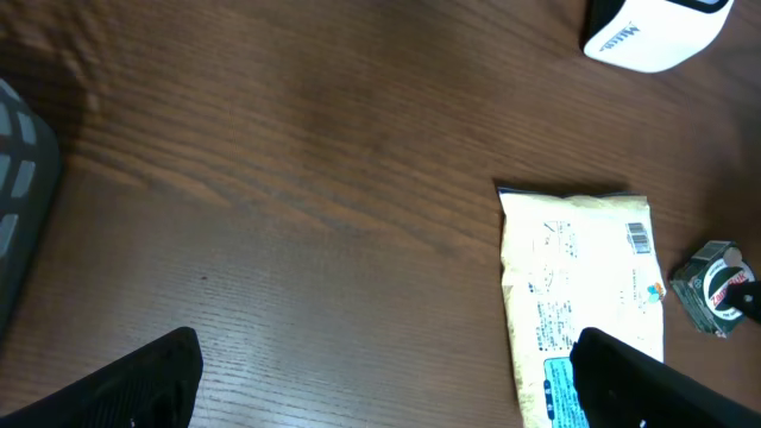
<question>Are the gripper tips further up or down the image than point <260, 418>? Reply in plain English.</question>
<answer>The gripper tips are further up in the image.</answer>
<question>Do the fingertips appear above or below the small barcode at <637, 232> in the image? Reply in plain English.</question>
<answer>In the image, the fingertips are below the small barcode at <637, 232>.</answer>
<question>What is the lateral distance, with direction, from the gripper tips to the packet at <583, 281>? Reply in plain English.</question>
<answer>I need to move sideways to line up with the packet at <583, 281>, and the move is 15.6 cm to the right.</answer>
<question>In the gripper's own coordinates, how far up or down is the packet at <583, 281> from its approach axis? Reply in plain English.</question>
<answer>The up/down move of the end effector in its own frame that lines it up with the packet at <583, 281> is 10.6 cm down.</answer>
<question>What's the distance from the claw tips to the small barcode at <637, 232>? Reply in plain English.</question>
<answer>The gap from the gripper tips to the small barcode at <637, 232> is around 28.4 cm.</answer>
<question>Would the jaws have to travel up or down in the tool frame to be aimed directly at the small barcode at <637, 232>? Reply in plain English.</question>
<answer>For pointing at the small barcode at <637, 232>, the required vertical shift in the gripper's frame is down.</answer>
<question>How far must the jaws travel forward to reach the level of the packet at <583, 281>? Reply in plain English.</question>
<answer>Measured along the approach axis, the fingertips are short of the packet at <583, 281> by 17.6 cm.</answer>
